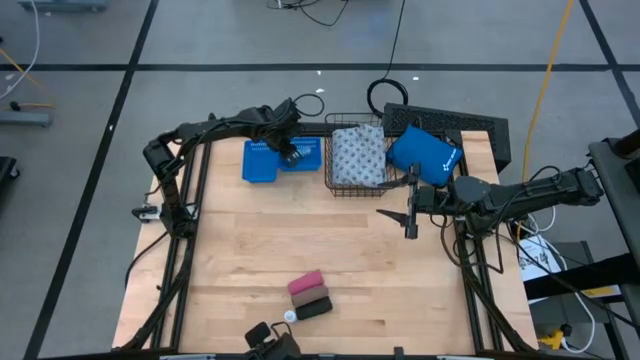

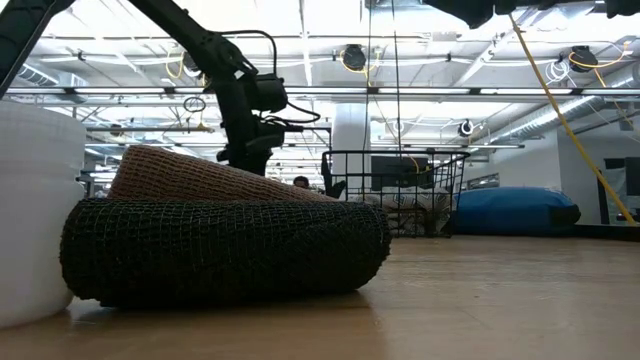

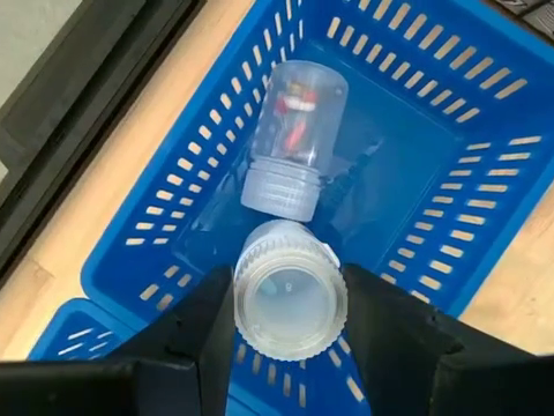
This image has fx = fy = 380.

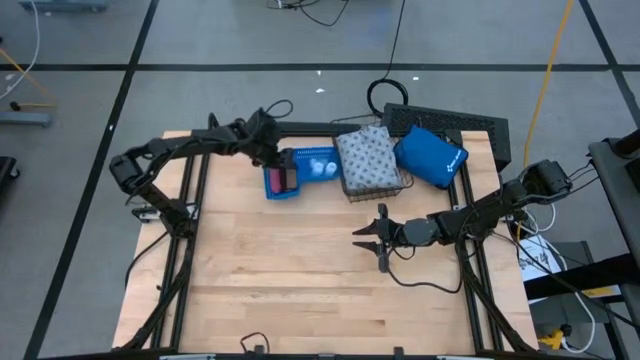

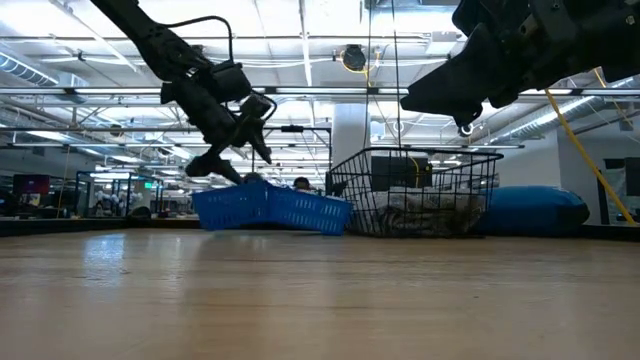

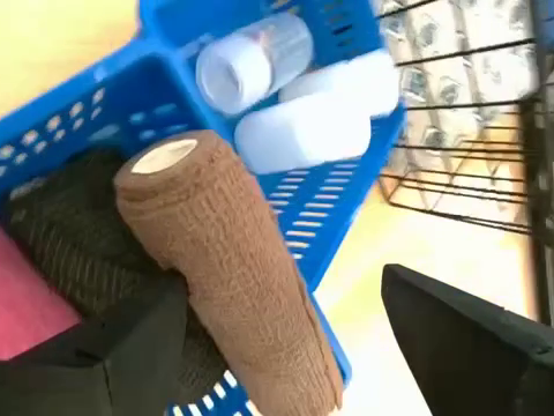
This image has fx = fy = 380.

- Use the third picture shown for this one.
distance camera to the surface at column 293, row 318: 0.093 m
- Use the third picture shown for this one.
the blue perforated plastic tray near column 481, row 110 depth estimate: 0.163 m
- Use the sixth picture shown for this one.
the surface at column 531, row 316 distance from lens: 0.601 m
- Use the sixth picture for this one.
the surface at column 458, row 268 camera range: 0.411 m
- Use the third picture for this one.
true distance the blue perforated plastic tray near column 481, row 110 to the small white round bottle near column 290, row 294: 0.126 m
